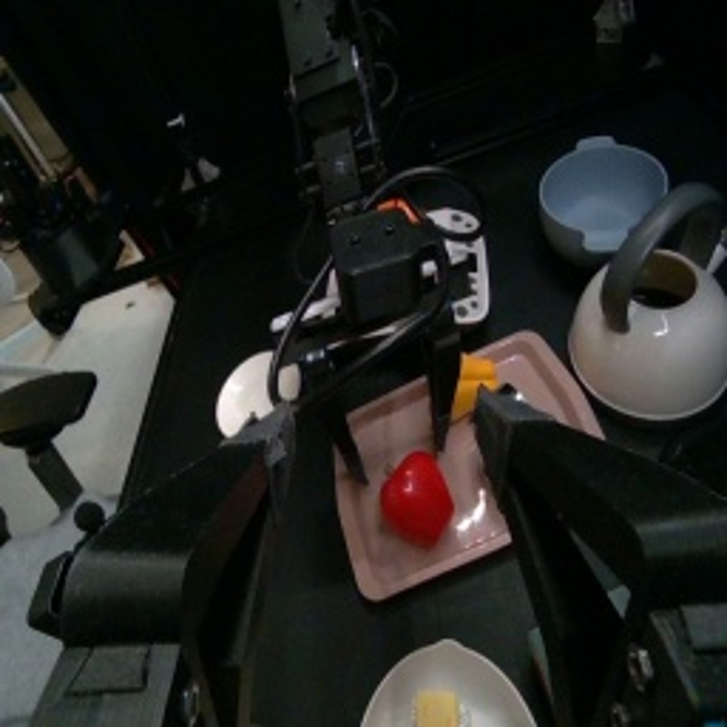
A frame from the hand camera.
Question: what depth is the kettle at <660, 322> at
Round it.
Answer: 0.35 m

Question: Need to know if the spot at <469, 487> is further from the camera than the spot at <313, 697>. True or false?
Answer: True

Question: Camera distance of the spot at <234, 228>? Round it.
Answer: 0.78 m

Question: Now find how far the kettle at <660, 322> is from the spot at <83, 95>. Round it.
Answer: 0.96 m

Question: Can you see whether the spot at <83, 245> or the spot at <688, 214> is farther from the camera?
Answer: The spot at <83, 245>

